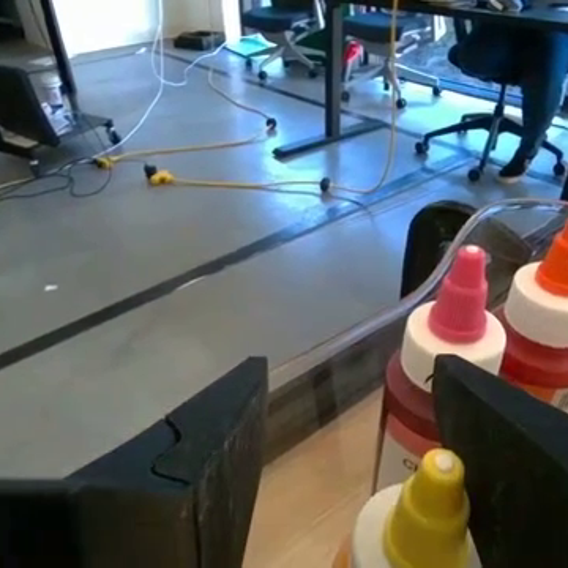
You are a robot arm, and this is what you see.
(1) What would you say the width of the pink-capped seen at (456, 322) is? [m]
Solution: 0.012 m
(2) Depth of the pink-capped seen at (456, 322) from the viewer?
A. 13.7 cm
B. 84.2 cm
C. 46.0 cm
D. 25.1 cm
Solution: A
